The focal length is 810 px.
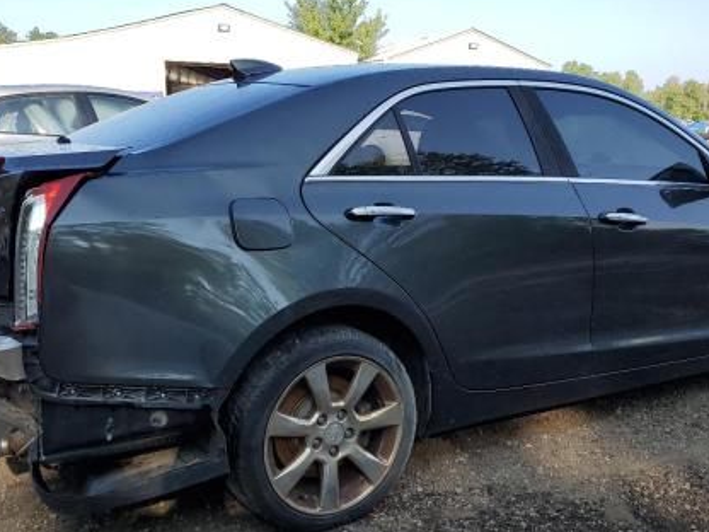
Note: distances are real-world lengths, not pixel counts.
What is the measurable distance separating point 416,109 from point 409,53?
33042mm

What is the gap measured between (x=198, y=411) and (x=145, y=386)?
183mm

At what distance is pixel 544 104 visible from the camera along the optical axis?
134 inches

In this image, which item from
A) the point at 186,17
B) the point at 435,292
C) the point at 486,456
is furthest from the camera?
the point at 186,17

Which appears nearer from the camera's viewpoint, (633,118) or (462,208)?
(462,208)

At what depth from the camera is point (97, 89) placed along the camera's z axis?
7615 millimetres

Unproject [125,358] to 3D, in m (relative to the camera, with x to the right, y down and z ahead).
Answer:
(-0.67, 0.27, 2.42)

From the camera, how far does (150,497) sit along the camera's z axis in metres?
2.51

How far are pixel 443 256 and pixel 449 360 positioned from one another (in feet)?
1.30

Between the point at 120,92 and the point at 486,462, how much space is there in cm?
570

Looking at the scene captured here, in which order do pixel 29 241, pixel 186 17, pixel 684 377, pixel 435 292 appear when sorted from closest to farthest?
pixel 29 241 → pixel 435 292 → pixel 684 377 → pixel 186 17

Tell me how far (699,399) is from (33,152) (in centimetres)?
331

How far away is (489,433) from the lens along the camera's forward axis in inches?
144

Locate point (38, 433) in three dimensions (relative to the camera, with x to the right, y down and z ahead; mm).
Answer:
(-935, 498, 2441)

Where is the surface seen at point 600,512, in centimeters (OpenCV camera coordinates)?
(90, 90, 294)

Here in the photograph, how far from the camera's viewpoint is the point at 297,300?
259 cm

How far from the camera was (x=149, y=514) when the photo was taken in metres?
2.95

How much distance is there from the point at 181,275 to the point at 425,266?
0.88m

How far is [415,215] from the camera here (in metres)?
2.86

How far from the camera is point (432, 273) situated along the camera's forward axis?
9.49ft

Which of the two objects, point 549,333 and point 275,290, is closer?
point 275,290

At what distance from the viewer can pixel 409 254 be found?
2.84 metres
